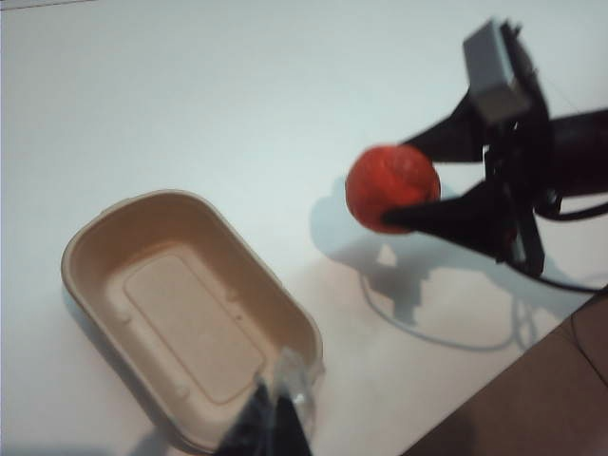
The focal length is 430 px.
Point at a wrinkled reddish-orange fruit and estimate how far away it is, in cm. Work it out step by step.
Location: (391, 176)
Opposite edges: (359, 220), (421, 152)
Size in pixels = √((421 − 359)² + (220 − 152)²) = 92 px
Physical size ≈ 6.8 cm
Distance from the camera = focal length × physical size ÷ size in pixels = 430 × 6.8 ÷ 92 = 31.8 cm
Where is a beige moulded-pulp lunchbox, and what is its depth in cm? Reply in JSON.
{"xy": [199, 318], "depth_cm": 33.6}
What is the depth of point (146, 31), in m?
0.476
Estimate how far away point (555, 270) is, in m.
0.461
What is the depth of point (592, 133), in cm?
27.1
